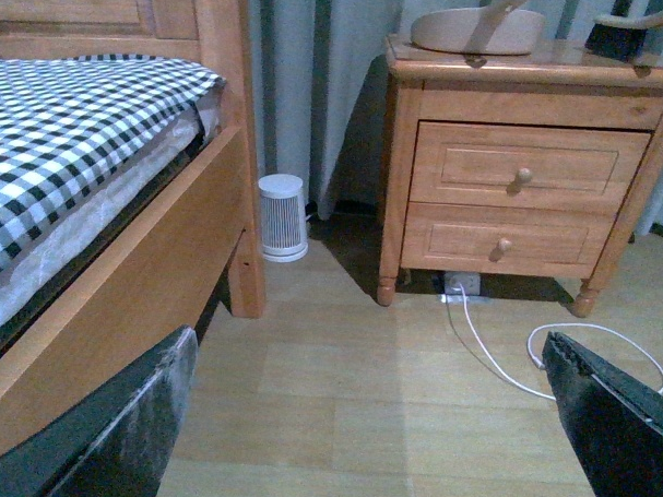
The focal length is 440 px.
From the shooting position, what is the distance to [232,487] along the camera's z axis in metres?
0.601

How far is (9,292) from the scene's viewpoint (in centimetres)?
26.2

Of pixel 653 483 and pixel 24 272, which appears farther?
pixel 24 272

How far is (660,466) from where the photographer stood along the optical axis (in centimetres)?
6.9

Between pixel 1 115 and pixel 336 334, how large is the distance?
0.642 metres

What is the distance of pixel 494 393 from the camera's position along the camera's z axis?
0.743 m

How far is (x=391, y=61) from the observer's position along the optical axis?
72.0 centimetres

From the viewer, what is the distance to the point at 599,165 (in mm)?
762

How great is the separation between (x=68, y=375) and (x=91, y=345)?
29mm

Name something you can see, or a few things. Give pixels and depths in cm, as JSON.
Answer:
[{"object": "wooden bed", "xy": [113, 236], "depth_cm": 38.4}]

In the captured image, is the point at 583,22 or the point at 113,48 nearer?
the point at 113,48

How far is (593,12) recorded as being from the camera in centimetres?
87.7

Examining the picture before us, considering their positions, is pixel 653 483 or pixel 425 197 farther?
pixel 425 197

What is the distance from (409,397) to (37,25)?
0.839m

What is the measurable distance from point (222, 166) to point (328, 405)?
0.422 m

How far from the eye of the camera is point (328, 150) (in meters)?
1.139

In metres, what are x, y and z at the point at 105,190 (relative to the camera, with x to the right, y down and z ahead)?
(-0.189, -0.048, 0.363)

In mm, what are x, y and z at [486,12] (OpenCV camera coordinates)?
(249, -379, 698)
